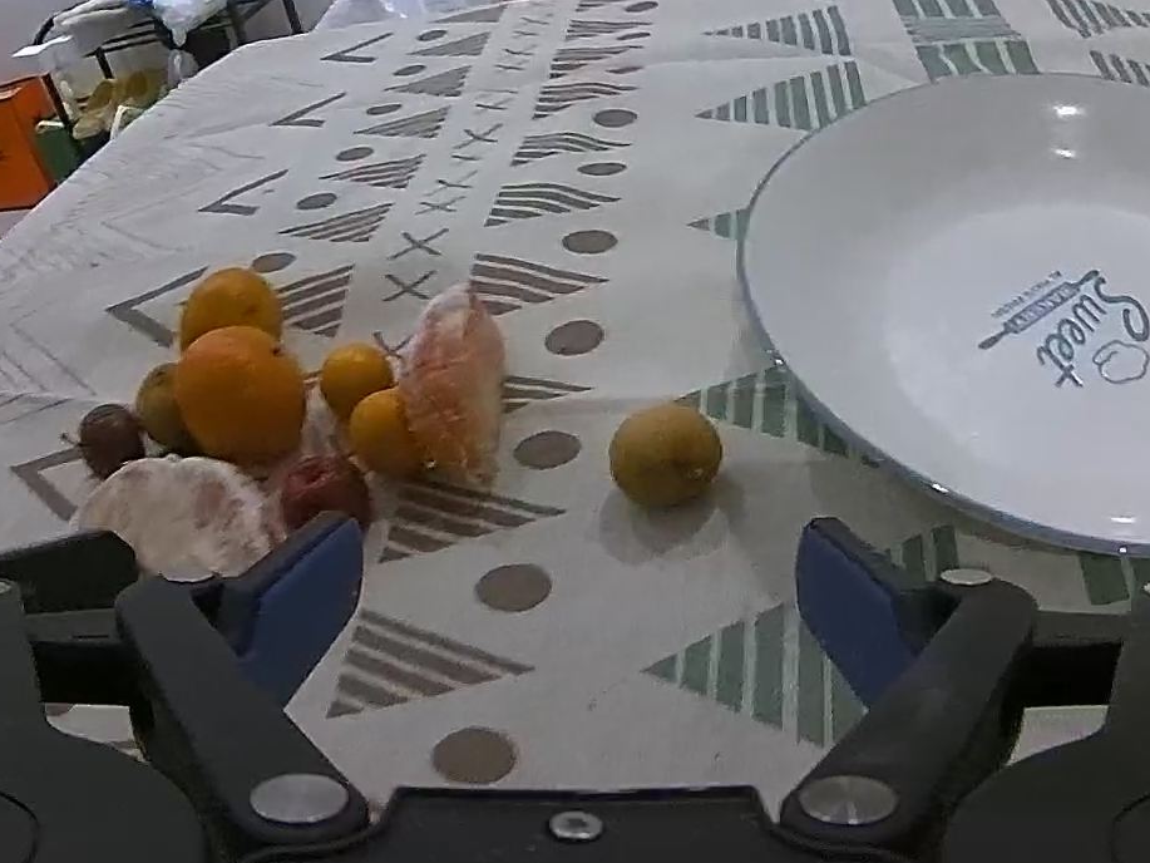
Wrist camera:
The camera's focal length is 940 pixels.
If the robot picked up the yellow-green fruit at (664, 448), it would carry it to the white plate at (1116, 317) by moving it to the right in the frame.
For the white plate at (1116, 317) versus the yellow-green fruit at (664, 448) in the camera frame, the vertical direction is up.
